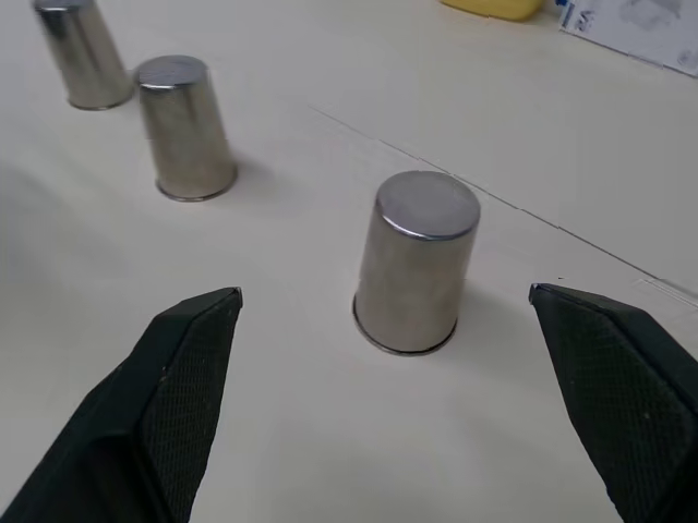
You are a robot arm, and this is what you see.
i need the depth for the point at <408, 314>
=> about 7.8 in
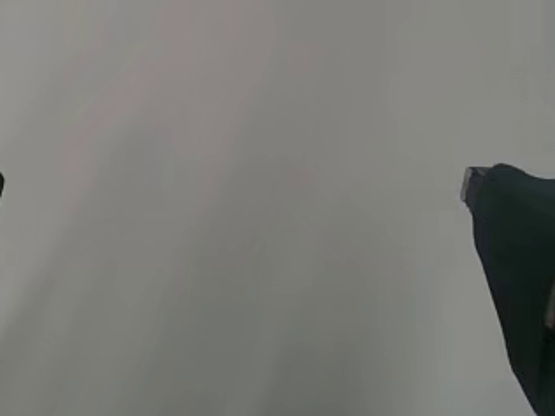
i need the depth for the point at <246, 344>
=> about 7.1 in
